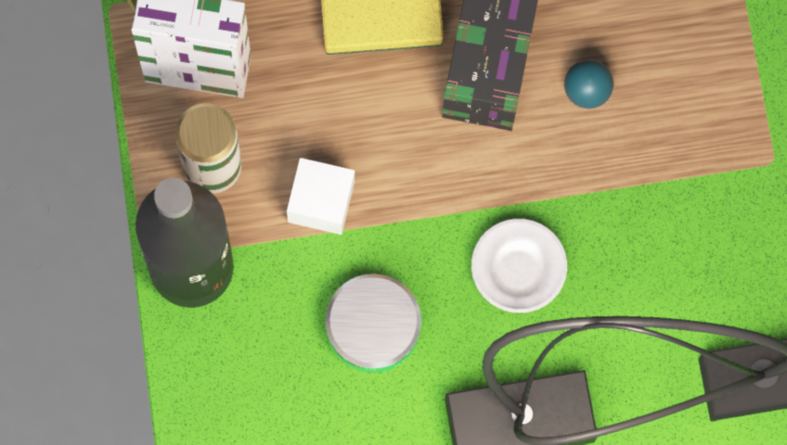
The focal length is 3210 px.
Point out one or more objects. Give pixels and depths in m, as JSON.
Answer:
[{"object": "bowl", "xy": [519, 265], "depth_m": 2.888}, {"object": "ball", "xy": [588, 83], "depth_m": 2.881}]

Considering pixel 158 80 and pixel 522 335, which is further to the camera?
pixel 158 80

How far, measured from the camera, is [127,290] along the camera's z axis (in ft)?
12.614

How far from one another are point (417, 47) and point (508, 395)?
1.155ft

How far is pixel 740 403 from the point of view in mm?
2827

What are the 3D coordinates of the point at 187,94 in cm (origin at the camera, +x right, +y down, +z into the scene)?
(-18.8, -11.7, 292.0)

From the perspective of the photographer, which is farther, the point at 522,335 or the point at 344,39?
the point at 344,39

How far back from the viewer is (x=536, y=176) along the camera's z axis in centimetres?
290.8

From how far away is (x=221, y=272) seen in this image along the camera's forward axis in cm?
279.6

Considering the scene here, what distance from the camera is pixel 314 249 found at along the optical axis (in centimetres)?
289.3

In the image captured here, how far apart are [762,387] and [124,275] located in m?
1.213

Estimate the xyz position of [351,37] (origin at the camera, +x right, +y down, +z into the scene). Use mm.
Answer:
(-38, -168, 2906)

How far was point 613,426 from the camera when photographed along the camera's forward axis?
2.697m

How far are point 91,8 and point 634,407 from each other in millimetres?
1273

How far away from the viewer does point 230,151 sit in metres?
2.781

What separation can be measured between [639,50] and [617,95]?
4.7 cm

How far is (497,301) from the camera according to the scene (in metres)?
2.865
